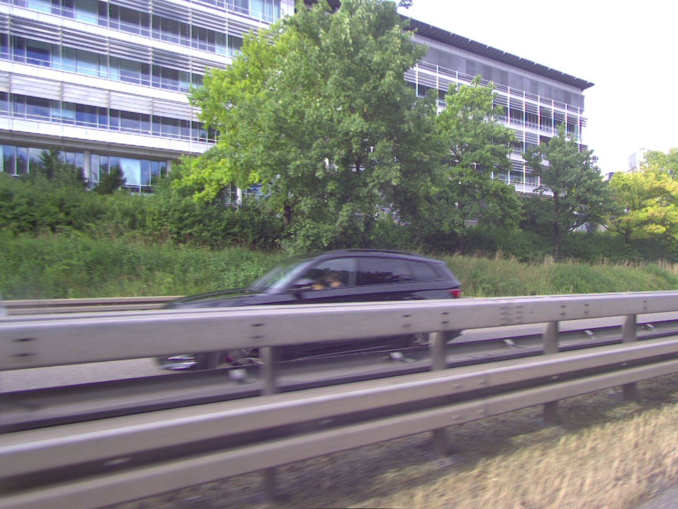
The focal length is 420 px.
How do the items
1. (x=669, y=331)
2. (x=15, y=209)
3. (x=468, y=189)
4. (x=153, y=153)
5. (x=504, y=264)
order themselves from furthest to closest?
(x=153, y=153) → (x=468, y=189) → (x=504, y=264) → (x=15, y=209) → (x=669, y=331)

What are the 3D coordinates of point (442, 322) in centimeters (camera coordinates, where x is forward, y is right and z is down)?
(291, 74, 46)

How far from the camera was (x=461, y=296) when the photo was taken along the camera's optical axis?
345 centimetres

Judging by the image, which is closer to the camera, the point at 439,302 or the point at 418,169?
the point at 439,302

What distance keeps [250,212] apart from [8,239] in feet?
43.8

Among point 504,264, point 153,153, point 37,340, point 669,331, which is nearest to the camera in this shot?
point 669,331

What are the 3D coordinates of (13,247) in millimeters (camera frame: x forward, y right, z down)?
(13589, -10157, -221)

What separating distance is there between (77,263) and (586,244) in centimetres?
3742

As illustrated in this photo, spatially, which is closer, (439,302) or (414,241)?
(439,302)

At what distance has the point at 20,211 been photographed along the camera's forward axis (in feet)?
57.9

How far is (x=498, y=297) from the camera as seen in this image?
3.30 meters

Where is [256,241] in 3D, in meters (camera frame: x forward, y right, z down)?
(22.44, -4.37, -0.66)

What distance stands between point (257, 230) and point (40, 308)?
51.2ft

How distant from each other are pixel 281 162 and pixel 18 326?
9207 mm

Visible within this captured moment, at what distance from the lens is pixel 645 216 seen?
3640 cm

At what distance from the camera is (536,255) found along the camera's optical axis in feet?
104

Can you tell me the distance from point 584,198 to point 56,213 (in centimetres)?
3316

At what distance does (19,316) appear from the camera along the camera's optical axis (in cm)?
733

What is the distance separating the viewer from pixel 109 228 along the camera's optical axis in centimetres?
1924

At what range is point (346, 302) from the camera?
2849 mm

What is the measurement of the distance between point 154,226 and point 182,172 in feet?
12.4

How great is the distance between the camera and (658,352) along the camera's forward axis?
13.1 feet

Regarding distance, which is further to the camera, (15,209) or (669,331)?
(15,209)
